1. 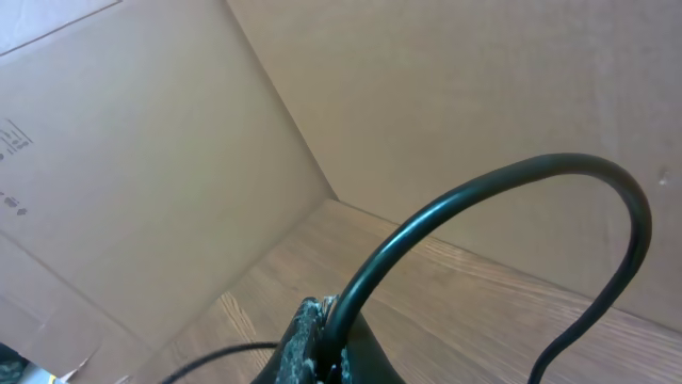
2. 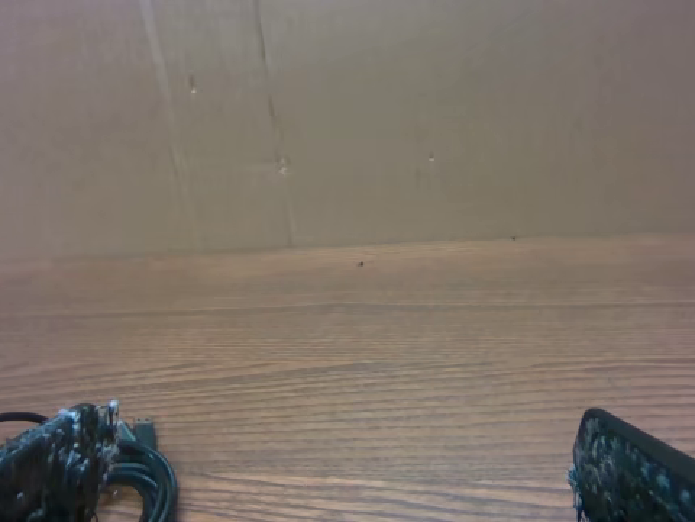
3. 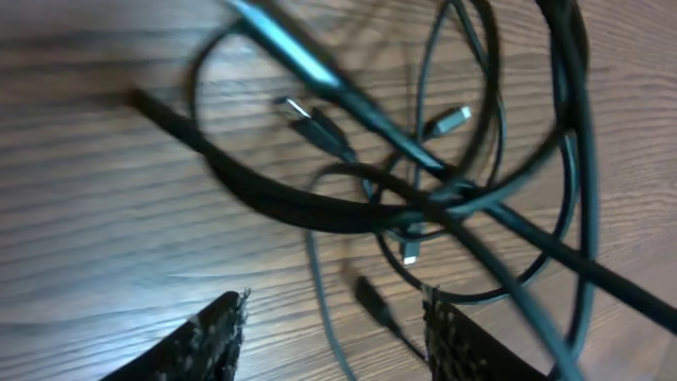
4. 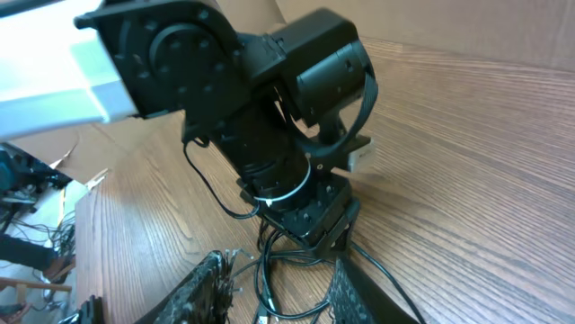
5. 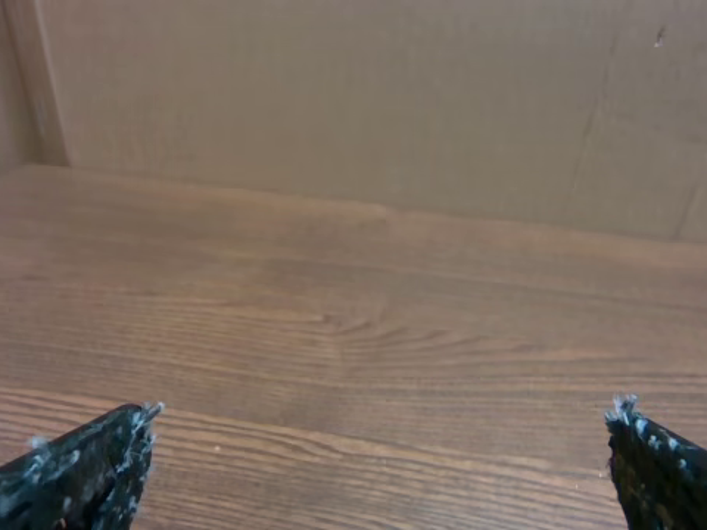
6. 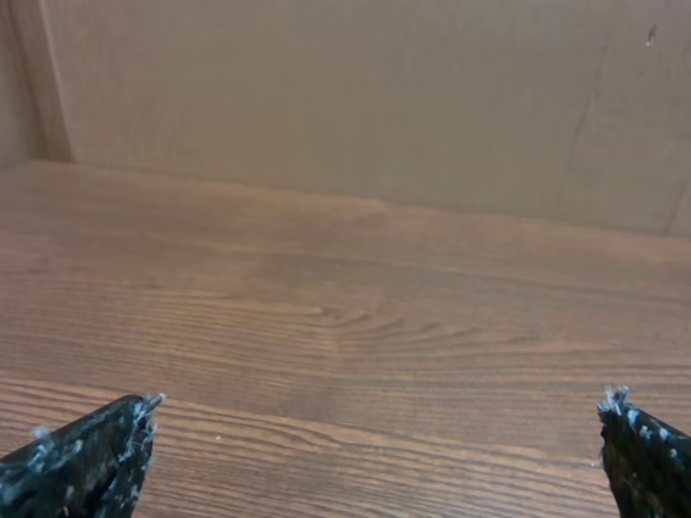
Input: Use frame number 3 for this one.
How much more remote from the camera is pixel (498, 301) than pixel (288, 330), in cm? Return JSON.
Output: {"estimate_cm": 10.6}
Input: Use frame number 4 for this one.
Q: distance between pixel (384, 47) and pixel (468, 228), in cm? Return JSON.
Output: {"estimate_cm": 40.4}
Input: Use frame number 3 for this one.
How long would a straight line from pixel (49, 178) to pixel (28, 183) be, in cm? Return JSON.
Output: {"estimate_cm": 0.6}
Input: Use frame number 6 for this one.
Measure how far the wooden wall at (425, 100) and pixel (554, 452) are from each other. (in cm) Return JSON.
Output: {"estimate_cm": 41.8}
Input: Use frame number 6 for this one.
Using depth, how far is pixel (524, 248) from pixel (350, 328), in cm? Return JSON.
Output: {"estimate_cm": 25.1}
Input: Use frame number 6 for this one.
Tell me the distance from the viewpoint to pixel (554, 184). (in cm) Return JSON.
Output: {"estimate_cm": 57.1}
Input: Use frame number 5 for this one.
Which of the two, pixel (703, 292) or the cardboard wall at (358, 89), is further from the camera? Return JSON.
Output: {"estimate": "cardboard wall at (358, 89)"}
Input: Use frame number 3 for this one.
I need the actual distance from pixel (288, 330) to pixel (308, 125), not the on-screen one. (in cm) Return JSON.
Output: {"estimate_cm": 11.7}
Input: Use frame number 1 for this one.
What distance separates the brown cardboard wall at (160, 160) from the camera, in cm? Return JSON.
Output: {"estimate_cm": 80.1}
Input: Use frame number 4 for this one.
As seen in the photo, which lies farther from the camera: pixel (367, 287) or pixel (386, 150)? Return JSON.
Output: {"estimate": "pixel (386, 150)"}
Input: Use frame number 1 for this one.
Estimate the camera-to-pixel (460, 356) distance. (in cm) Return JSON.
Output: {"estimate_cm": 49.6}
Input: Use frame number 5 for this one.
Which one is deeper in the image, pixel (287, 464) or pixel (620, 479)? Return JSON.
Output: {"estimate": "pixel (287, 464)"}
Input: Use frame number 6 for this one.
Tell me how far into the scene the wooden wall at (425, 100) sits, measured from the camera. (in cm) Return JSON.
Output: {"estimate_cm": 55.7}
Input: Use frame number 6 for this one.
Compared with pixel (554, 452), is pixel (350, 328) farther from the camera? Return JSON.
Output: {"estimate": true}
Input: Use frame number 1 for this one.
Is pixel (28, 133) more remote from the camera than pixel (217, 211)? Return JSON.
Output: {"estimate": false}
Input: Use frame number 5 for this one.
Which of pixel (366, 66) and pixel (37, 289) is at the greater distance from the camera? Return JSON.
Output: {"estimate": "pixel (366, 66)"}
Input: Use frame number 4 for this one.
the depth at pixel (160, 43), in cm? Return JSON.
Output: {"estimate_cm": 14.1}
